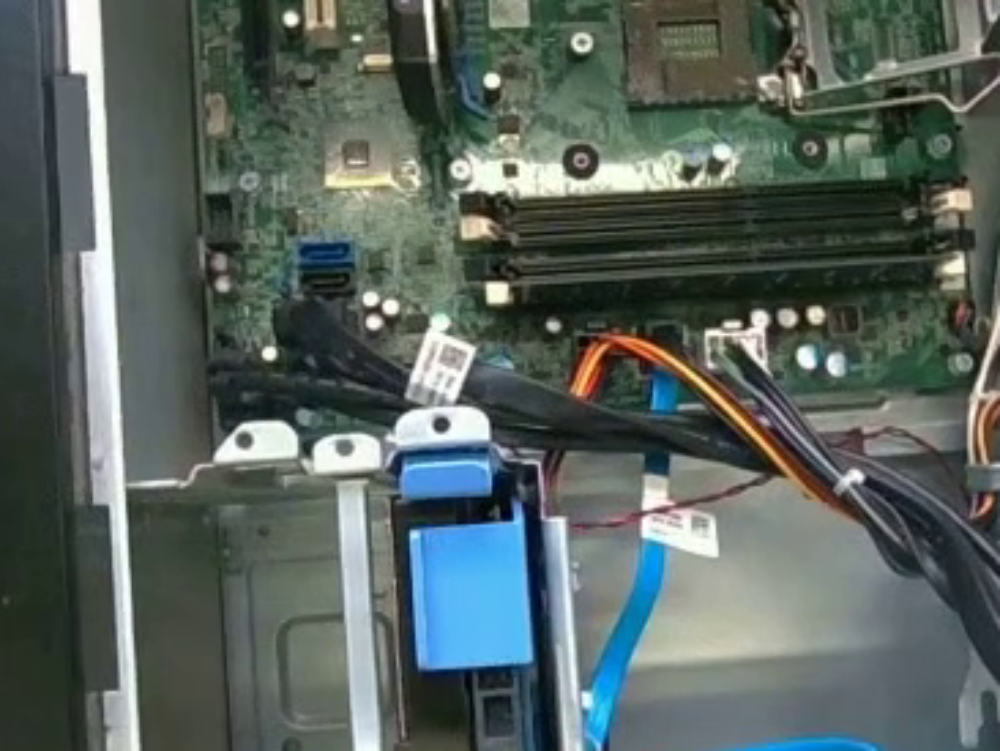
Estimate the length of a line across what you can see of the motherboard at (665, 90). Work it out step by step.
Physical size ≈ 23.7 cm
Edge pixels: (200, 90), (946, 90)
Apparent size = 946 − 200 = 746 px
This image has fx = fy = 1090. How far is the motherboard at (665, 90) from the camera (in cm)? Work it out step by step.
Distance = focal length × physical size / apparent size = 1090 × 23.7 / 746 = 34.6 cm
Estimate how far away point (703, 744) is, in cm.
35.7
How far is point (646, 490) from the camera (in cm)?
29.8
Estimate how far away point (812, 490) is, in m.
0.293
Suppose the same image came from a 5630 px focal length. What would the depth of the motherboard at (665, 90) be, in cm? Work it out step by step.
Distance = focal length × physical size / apparent size = 5630 × 23.7 / 746 = 178.9 cm
